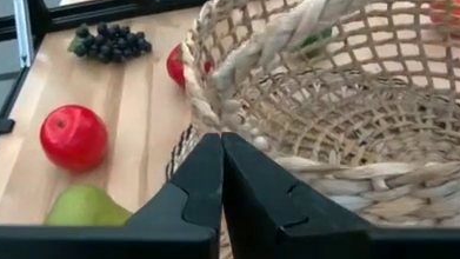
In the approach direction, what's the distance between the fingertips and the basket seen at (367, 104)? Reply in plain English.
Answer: I'd say 32.8 centimetres.
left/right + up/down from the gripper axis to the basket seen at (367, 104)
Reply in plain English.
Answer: Go 21.5 centimetres right and 13.2 centimetres down.
